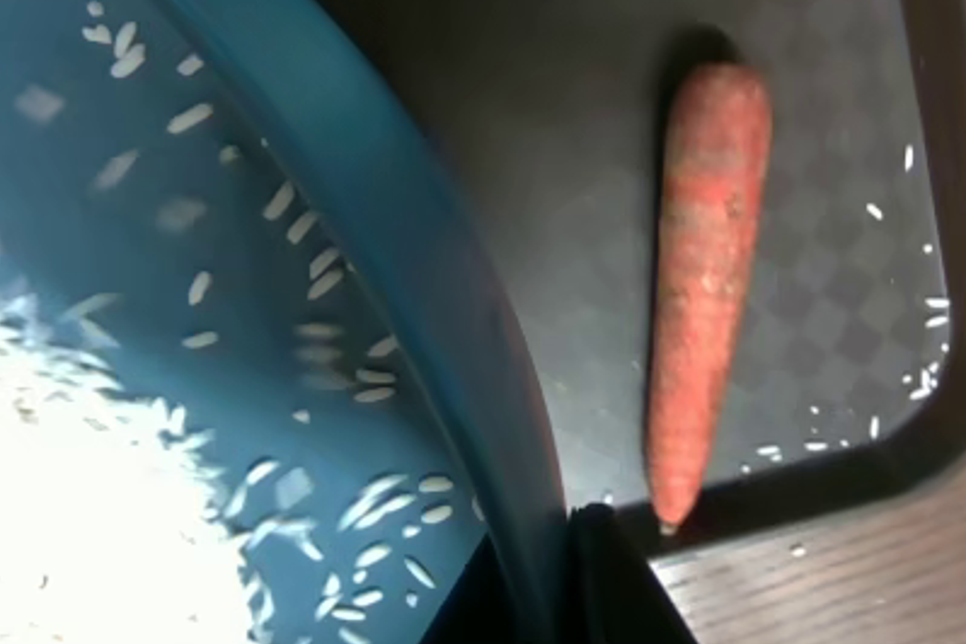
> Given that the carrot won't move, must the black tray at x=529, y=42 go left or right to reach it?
right
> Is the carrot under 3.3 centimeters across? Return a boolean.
true
